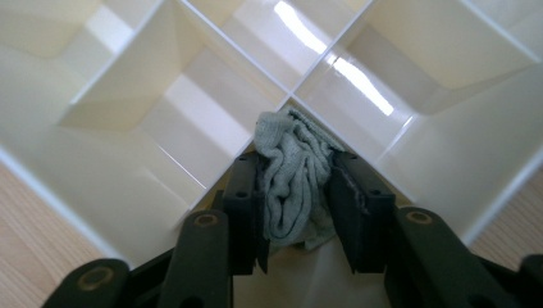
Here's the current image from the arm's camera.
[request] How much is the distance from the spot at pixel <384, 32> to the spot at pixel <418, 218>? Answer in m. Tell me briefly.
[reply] The spot at pixel <384, 32> and the spot at pixel <418, 218> are 0.11 m apart.
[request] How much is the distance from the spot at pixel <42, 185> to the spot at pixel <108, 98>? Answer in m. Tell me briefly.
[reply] The spot at pixel <42, 185> and the spot at pixel <108, 98> are 0.05 m apart.
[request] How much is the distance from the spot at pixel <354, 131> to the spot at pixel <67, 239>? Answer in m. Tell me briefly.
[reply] The spot at pixel <354, 131> and the spot at pixel <67, 239> are 0.17 m apart.
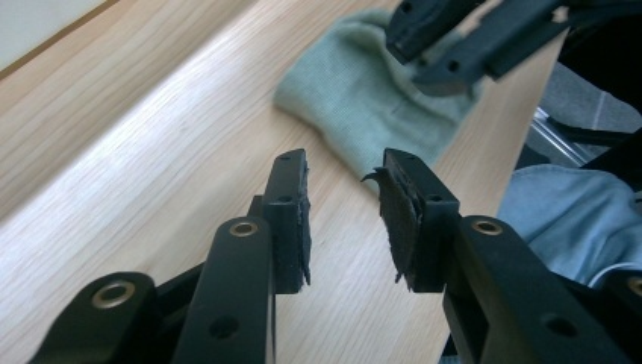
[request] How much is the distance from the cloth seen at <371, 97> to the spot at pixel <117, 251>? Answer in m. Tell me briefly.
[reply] The cloth seen at <371, 97> and the spot at pixel <117, 251> are 0.13 m apart.
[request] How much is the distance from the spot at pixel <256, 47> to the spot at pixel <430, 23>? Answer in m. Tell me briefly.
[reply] The spot at pixel <256, 47> and the spot at pixel <430, 23> are 0.10 m apart.
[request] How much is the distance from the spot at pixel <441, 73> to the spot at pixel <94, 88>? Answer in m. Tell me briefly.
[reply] The spot at pixel <441, 73> and the spot at pixel <94, 88> are 0.14 m apart.
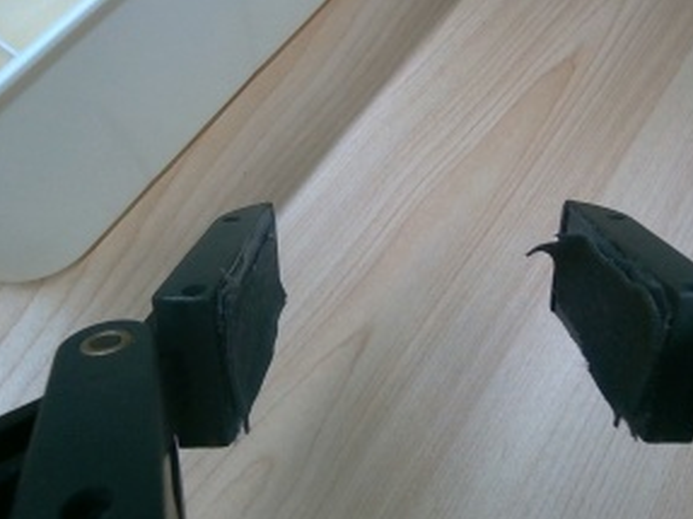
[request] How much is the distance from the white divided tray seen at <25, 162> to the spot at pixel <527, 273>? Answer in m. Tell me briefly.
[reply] The white divided tray seen at <25, 162> and the spot at pixel <527, 273> are 0.15 m apart.
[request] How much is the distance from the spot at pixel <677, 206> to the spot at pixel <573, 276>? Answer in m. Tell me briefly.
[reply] The spot at pixel <677, 206> and the spot at pixel <573, 276> are 0.13 m apart.
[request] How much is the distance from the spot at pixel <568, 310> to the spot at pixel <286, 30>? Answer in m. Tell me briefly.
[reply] The spot at pixel <568, 310> and the spot at pixel <286, 30> are 0.16 m apart.
